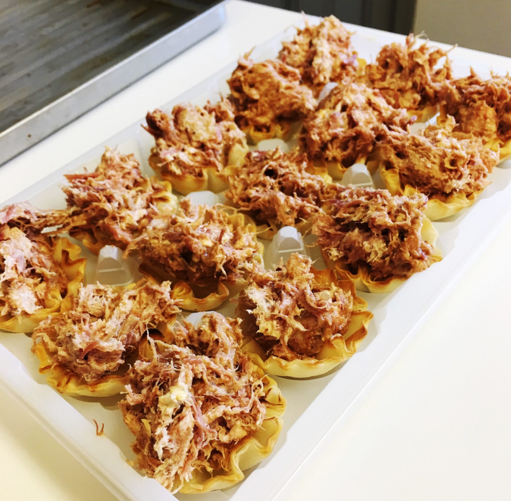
Question: what is distance of the shredded pulled pork located at (192, 402) to the camera
Answer: 20 cm.

Question: What is the distance between the camera and the golden phyllo pastry shell located at (246, 445)?
Answer: 20 cm.

Question: What is the depth value of the point at (497, 300)?
Answer: 25 cm.

Question: For the log: distance between the shredded pulled pork located at (192, 402) and the golden phyllo pastry shell located at (246, 445)?
Answer: 2 cm.

